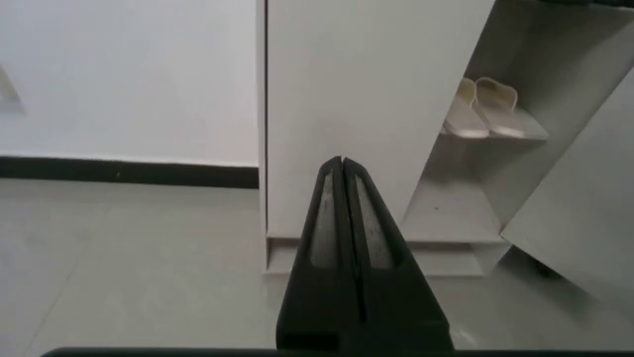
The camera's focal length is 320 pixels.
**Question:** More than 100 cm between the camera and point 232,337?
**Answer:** nope

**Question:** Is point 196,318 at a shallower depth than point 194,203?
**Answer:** yep

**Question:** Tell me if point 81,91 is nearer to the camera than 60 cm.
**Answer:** nope

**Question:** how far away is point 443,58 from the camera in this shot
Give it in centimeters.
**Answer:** 39.0 cm

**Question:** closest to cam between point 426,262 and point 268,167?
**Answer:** point 268,167

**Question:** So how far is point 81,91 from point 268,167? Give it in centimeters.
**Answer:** 53.1 cm

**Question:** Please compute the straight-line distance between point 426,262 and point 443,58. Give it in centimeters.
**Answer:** 52.2 cm

